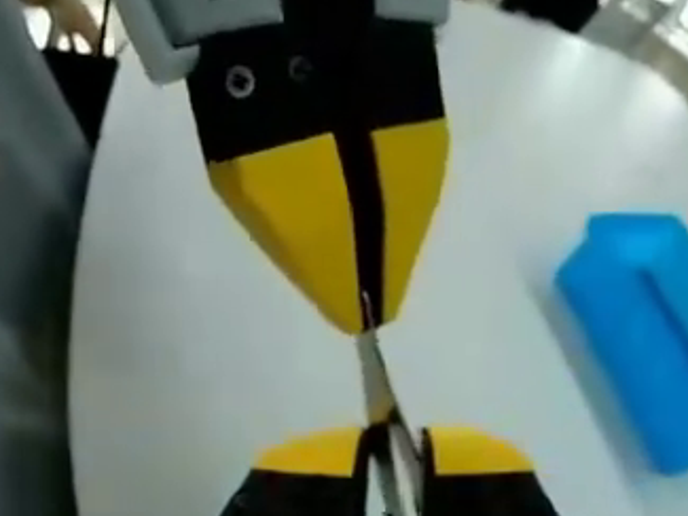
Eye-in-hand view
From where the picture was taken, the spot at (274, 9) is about 7.4 centimeters away.
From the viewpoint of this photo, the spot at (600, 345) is 24.0 centimeters away.
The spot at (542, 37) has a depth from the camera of 70.9 centimeters.
